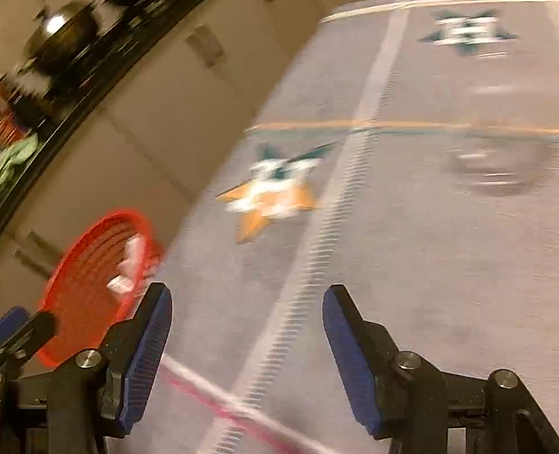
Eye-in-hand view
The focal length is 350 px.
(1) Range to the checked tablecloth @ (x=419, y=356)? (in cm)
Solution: no checked tablecloth in this image
(2) Does this frame include the grey tablecloth?
Solution: yes
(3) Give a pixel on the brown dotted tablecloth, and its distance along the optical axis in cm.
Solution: not in the image
